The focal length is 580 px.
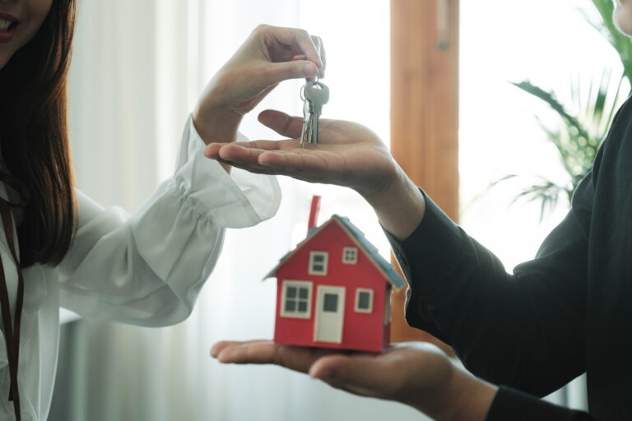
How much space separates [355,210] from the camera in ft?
6.30

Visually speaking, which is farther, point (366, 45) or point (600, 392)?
point (366, 45)

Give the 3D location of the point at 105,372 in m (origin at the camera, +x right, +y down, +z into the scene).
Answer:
(-0.67, 0.52, 1.86)

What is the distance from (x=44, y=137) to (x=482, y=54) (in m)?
1.43

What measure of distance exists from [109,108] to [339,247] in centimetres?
146

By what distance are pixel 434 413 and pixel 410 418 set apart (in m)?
1.37

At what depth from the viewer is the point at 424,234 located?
76 centimetres

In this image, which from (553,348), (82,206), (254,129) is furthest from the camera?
(254,129)

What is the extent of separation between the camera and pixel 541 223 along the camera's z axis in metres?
1.72

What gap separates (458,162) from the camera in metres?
1.90

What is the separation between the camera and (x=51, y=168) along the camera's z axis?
97 centimetres

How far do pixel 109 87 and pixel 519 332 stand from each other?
5.03ft

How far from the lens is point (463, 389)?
0.59 m

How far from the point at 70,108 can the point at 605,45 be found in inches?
66.5

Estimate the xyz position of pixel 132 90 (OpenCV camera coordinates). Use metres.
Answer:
(-0.60, -0.39, 1.88)

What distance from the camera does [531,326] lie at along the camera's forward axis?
2.72 feet

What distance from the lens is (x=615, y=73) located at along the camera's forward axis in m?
1.71

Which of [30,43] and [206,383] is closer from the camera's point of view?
[30,43]

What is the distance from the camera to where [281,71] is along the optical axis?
754 mm

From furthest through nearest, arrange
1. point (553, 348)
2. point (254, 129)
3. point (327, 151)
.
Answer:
point (254, 129) → point (553, 348) → point (327, 151)

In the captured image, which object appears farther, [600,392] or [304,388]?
[304,388]

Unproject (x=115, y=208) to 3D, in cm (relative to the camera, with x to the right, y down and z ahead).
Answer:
(-37, 0, 108)

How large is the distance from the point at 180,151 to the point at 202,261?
0.18 metres
